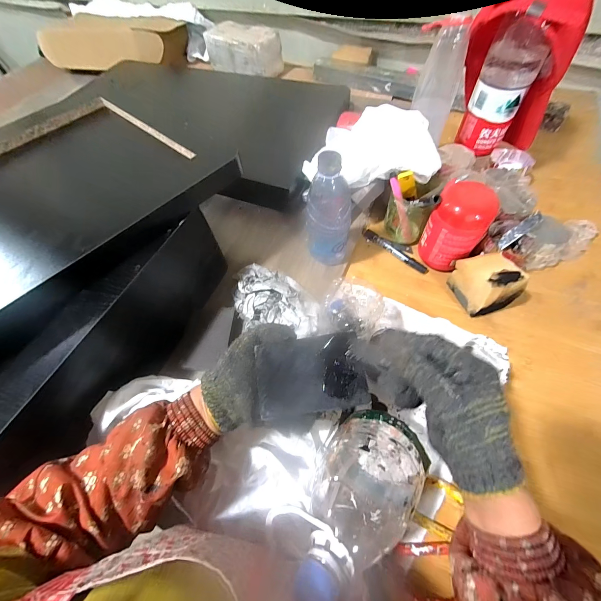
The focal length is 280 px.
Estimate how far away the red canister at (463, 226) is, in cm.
45.4
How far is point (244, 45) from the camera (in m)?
0.84
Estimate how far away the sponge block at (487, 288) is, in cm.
44.2
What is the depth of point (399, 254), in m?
0.52
